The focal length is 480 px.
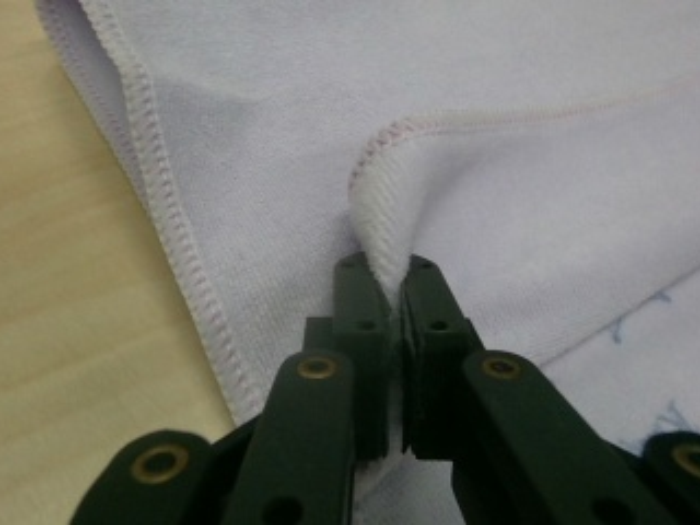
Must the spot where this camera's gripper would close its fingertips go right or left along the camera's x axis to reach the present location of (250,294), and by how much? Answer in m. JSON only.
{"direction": "left", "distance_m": 0.027}

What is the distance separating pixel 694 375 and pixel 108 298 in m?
0.163

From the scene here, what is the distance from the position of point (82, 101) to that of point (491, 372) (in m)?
0.121

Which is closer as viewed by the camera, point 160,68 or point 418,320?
point 418,320

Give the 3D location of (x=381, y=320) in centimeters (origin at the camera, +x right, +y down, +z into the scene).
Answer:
(0.5, 1.0, 8.1)

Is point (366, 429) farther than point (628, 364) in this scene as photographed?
No

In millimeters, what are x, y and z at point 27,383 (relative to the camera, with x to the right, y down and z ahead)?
(-66, 25, 94)

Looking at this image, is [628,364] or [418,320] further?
[628,364]

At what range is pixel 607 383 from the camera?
5.13 inches

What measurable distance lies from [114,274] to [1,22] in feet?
0.324

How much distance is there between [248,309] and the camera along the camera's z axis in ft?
0.318

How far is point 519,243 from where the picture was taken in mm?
148

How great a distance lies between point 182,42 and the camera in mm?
146

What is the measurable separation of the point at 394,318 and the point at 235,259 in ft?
0.119

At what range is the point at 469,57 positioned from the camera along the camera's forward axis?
0.194 m

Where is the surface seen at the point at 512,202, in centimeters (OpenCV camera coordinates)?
(5.4, -2.0, 16.0)

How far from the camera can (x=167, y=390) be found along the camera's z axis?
4.00 inches

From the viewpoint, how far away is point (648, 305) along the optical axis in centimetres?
15.6

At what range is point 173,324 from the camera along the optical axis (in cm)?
9.3

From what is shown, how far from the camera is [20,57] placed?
0.138m

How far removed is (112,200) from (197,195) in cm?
2.0

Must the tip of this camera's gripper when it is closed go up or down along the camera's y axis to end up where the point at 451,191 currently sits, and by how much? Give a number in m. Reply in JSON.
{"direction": "up", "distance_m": 0.030}

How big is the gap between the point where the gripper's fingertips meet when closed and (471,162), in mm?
69

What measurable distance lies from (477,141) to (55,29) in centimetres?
13.6

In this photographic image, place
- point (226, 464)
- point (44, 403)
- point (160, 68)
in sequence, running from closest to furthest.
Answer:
point (226, 464)
point (44, 403)
point (160, 68)

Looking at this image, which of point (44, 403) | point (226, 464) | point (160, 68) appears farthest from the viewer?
point (160, 68)

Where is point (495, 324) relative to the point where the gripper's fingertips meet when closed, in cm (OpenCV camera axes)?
(3.2, 0.9, 1.2)
